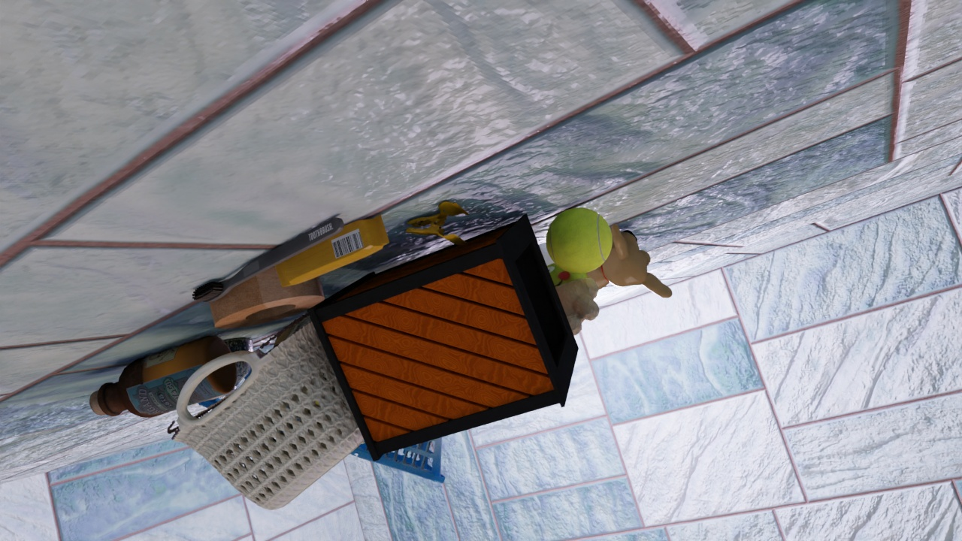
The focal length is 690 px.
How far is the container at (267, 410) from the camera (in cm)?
70.8
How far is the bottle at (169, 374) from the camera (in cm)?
77.5
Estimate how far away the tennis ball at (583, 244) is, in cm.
68.4
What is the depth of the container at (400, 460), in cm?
107.8
